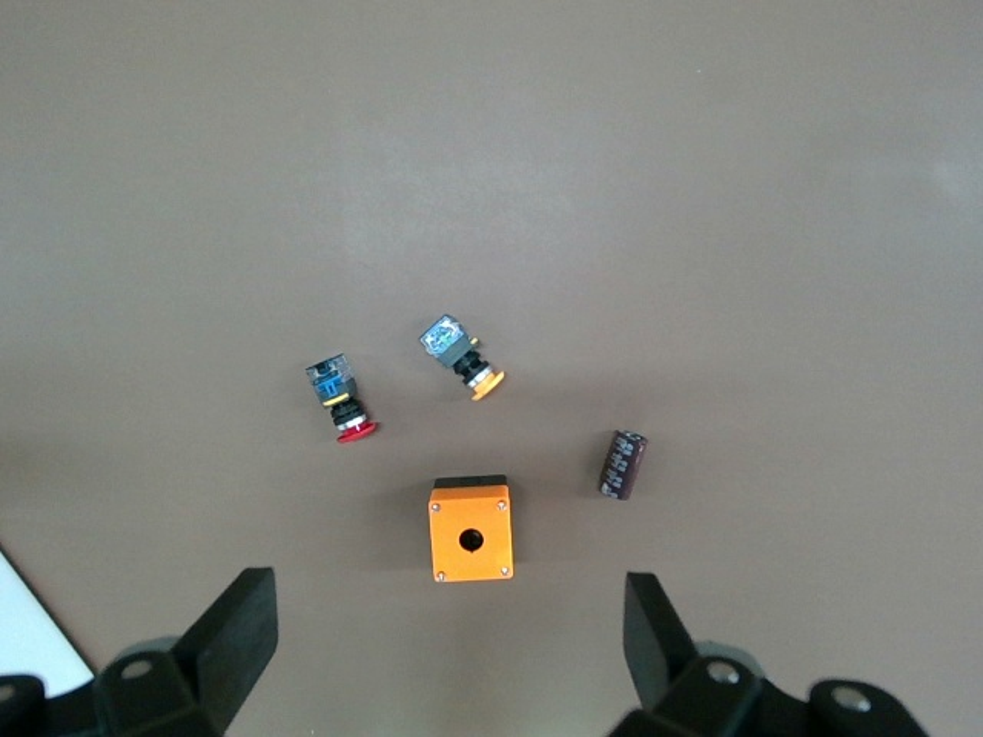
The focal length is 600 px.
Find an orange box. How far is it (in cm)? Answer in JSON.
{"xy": [472, 505], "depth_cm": 52.8}
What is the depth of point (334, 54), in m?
0.522
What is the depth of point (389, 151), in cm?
53.6
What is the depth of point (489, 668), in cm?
62.0
